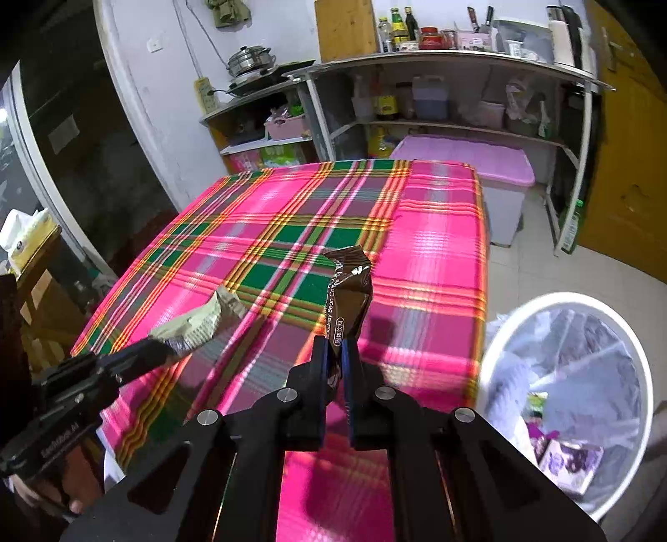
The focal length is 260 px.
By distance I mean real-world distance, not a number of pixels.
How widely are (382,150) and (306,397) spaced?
130.8cm

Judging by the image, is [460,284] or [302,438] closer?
[302,438]

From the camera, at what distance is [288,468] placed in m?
0.138

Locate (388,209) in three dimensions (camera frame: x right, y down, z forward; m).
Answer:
(0.070, -0.088, 0.305)

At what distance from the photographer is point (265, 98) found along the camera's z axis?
3.343ft

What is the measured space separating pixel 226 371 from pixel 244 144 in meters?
1.352

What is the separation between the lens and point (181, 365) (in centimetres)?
21.9

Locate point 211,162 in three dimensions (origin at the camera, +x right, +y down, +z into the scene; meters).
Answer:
(-0.703, -0.687, 1.261)

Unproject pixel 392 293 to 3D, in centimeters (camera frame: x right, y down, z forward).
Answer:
(5.2, 1.1, 21.8)

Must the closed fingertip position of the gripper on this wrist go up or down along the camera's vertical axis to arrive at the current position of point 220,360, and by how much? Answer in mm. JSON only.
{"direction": "down", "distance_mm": 37}

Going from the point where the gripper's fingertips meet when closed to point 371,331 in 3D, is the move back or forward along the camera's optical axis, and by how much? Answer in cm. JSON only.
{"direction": "forward", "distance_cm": 7.0}

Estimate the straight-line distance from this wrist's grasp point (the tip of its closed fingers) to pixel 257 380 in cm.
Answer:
9.9

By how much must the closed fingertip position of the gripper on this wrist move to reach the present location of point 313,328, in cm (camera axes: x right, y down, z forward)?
(-1.7, 0.4, 8.6)

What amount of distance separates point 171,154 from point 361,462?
1505 mm

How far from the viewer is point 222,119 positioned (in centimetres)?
115.5

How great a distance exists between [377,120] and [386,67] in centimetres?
28.0

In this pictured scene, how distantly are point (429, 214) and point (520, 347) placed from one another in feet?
0.606

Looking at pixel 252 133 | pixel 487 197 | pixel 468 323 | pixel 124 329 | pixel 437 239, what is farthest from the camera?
pixel 252 133

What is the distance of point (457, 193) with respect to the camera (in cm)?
29.7

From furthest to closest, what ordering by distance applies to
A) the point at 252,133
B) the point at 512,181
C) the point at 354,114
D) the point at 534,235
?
the point at 252,133, the point at 354,114, the point at 534,235, the point at 512,181

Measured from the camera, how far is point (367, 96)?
0.952m

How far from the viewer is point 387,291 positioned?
222 millimetres

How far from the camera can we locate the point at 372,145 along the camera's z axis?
1214 millimetres

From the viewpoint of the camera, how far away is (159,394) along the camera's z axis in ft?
0.652

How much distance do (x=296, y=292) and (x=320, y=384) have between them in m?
0.172

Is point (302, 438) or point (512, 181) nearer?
point (302, 438)

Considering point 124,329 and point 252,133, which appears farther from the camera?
point 252,133
